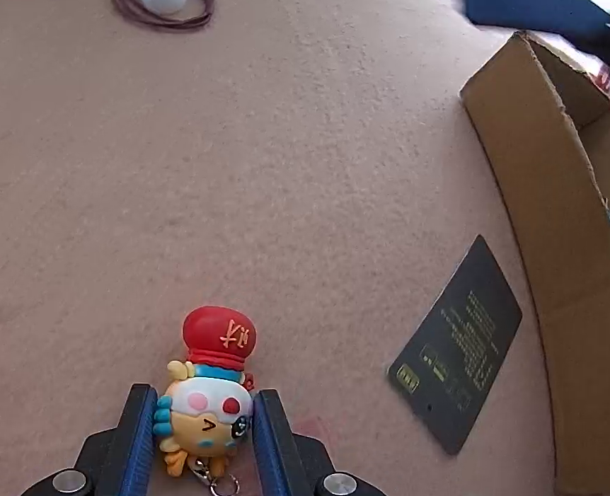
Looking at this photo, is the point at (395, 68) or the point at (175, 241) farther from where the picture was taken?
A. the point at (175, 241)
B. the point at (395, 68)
B
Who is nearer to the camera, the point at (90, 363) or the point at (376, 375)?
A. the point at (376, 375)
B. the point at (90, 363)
B
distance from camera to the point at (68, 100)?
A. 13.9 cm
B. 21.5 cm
A
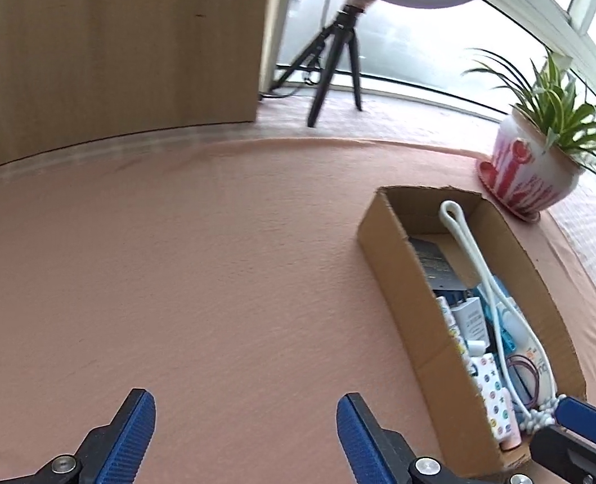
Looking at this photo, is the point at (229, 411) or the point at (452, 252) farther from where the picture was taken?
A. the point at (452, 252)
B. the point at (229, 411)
A
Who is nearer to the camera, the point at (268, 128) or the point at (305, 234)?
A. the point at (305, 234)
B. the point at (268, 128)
A
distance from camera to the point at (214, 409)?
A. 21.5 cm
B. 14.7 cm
A
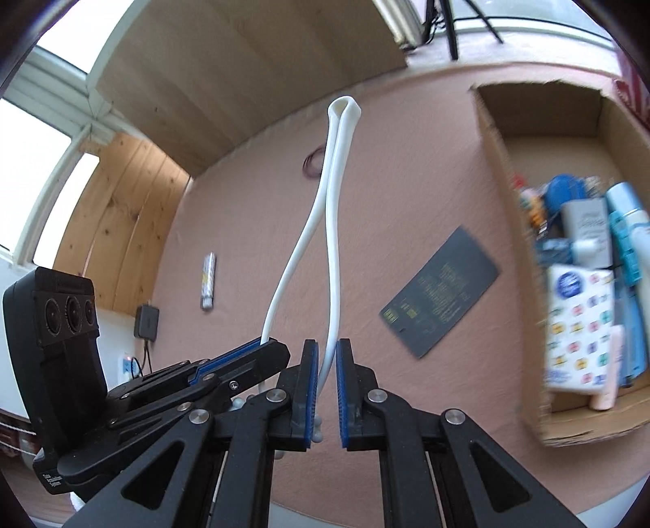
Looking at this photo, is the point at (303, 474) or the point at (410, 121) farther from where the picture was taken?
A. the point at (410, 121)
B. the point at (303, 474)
A
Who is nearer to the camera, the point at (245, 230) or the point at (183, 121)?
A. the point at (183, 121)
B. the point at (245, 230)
B
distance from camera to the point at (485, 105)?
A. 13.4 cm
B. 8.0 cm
A
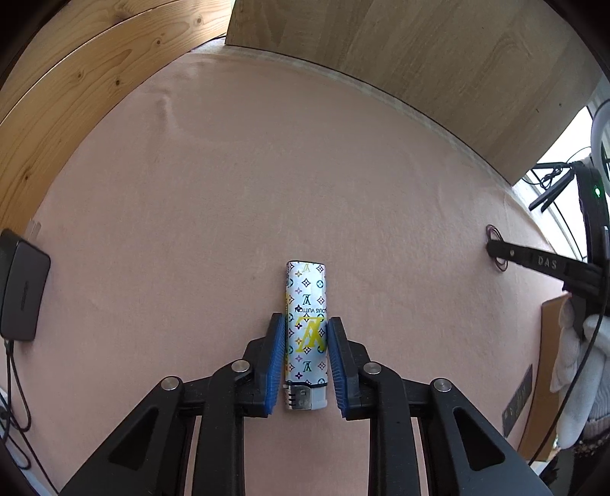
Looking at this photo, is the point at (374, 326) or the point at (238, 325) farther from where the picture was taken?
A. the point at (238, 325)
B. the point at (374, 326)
B
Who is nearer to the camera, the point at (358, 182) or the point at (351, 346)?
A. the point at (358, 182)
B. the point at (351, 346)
B
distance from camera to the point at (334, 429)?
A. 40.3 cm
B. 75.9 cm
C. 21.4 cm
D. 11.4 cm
D
